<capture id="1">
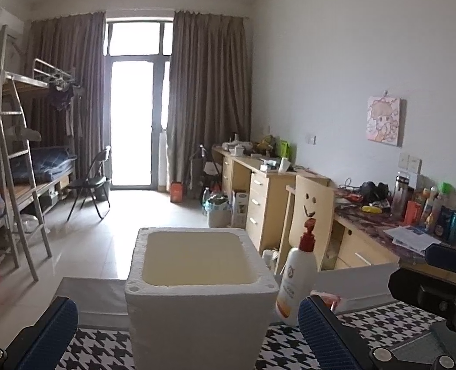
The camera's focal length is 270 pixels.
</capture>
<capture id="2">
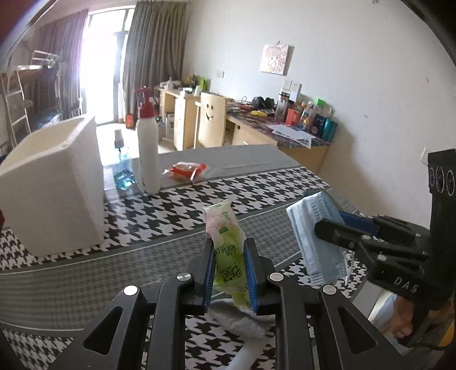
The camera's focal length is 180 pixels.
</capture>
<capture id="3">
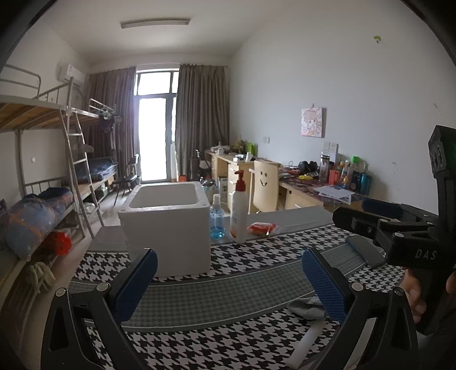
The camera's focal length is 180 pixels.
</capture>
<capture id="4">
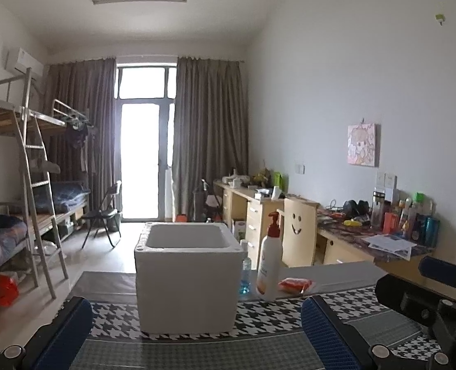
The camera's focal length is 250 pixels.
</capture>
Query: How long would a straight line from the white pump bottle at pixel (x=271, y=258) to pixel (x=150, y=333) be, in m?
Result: 0.28 m
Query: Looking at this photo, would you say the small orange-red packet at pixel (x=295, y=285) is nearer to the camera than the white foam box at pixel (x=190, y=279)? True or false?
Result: false
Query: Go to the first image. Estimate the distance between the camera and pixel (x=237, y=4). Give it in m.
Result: 3.47 m
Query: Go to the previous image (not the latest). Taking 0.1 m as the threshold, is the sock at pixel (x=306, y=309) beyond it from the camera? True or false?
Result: true
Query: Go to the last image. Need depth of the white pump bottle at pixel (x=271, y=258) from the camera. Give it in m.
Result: 0.52 m
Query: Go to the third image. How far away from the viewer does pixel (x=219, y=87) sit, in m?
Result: 3.40 m
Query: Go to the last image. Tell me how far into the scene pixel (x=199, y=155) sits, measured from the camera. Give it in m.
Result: 3.96 m
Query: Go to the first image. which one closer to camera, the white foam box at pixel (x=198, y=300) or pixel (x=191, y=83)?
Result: the white foam box at pixel (x=198, y=300)
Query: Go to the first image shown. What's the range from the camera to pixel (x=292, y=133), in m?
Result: 2.75 m
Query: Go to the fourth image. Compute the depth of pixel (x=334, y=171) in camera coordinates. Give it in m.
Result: 2.01 m
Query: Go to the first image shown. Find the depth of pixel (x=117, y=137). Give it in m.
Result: 3.65 m
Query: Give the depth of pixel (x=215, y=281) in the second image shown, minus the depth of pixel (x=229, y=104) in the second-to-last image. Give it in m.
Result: -3.48 m
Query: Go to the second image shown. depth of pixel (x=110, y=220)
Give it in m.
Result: 0.26 m
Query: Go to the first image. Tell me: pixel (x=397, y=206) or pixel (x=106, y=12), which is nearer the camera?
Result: pixel (x=397, y=206)
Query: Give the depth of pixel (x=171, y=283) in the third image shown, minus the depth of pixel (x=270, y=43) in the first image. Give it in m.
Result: -2.79 m
